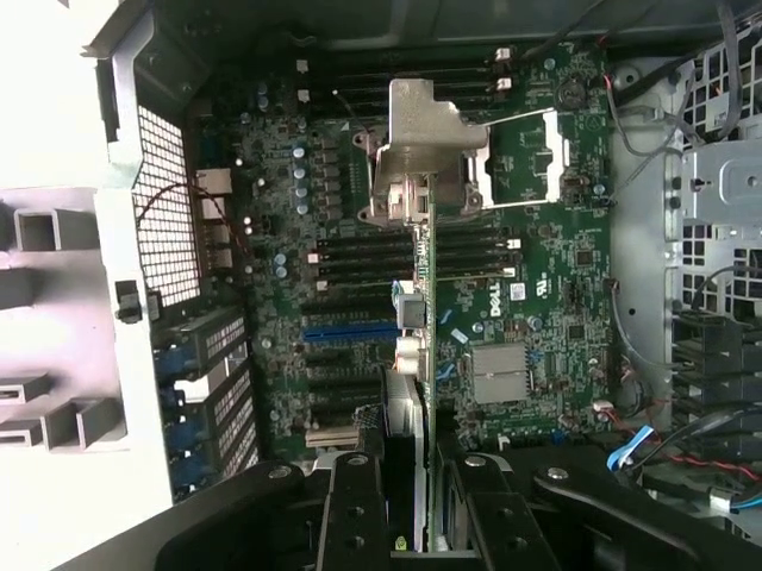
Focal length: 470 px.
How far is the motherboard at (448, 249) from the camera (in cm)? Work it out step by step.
True size ≈ 28.8 cm
Edge pixels: (234, 261), (609, 241)
Size in the image = √((609 - 234)² + (261 - 241)²) = 376 px
Distance = focal length × true size / size in the image = 470 × 28.8 / 376 = 36.0 cm
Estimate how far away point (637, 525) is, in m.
0.08
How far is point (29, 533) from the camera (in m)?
0.40
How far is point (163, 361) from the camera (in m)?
0.24
